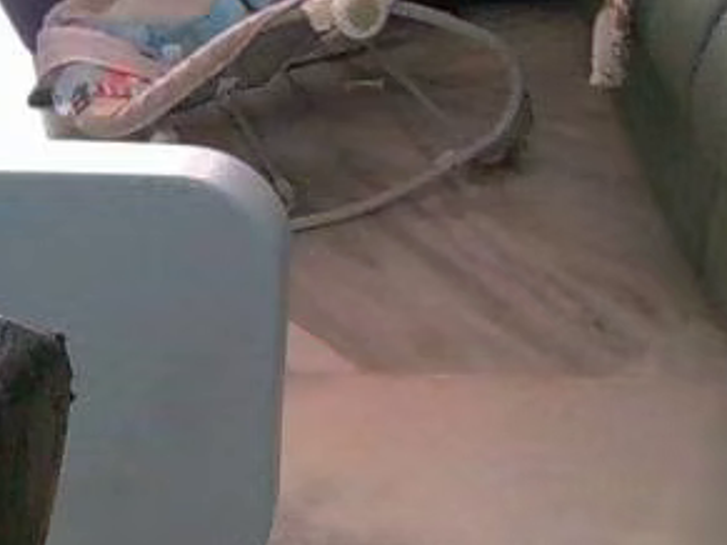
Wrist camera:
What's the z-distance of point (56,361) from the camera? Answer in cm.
9.5 centimetres.

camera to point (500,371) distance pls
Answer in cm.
110.9 centimetres.

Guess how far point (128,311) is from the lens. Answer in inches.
13.8 inches.

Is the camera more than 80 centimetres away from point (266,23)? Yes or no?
Yes.

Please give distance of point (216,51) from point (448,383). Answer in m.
0.458 metres.

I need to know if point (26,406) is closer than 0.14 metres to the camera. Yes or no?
Yes.

